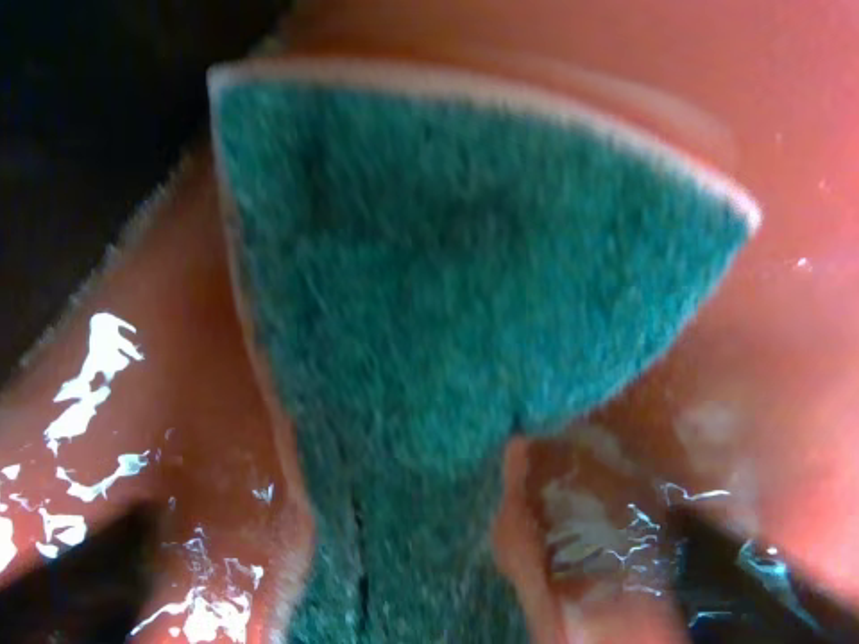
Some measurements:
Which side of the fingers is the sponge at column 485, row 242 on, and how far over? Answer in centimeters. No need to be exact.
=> 1 centimeter right, approximately.
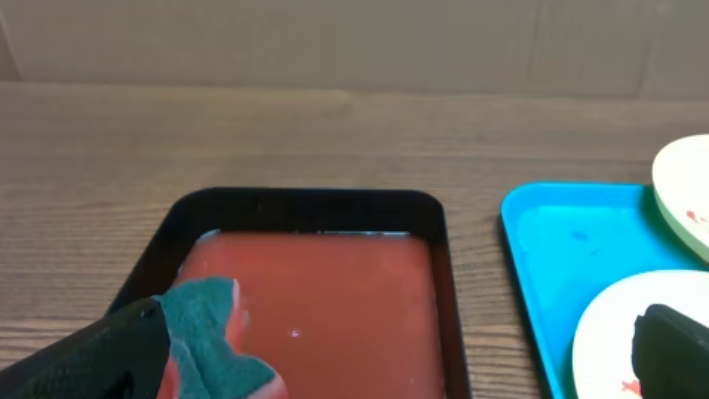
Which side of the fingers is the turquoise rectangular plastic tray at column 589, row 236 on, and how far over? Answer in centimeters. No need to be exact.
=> 15 centimeters right, approximately.
